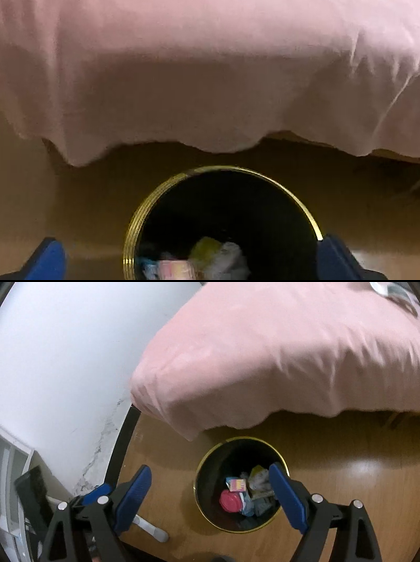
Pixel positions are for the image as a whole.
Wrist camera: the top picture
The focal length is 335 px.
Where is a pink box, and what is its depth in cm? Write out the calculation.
Location: (179, 273)
Endpoints: (157, 273), (195, 273)
Span in pixels = 195 − 157 = 38 px
Actual span ≈ 6.1 cm
Depth = focal length × actual span / span in pixels = 335 × 6.1 / 38 = 53.8 cm
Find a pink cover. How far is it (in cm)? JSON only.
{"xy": [213, 11], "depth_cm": 34.6}
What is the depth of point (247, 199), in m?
0.489
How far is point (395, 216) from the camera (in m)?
0.750
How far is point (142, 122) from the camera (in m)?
0.432
